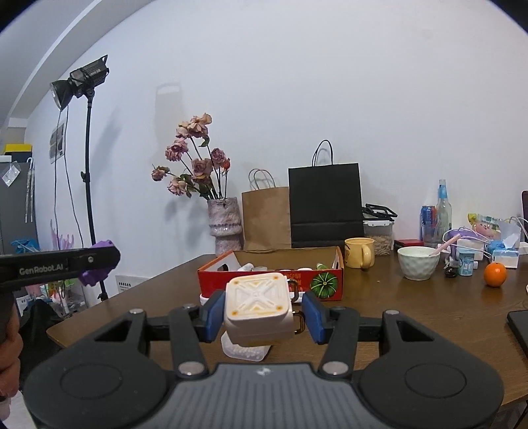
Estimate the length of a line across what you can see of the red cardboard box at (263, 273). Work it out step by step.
Actual size ≈ 32.6 cm
Opposite edges: (197, 273), (343, 273)
Size in the image = 343 - 197 = 146 px
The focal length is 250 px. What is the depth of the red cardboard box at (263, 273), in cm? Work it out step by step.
Distance = focal length * actual size / size in the image = 250 * 32.6 / 146 = 55.8 cm
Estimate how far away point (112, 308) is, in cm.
51.8
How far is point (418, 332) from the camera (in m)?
0.070
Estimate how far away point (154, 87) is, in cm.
108.9
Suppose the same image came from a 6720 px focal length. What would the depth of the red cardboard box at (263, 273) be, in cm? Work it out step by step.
Distance = focal length * actual size / size in the image = 6720 * 32.6 / 146 = 1500.5 cm
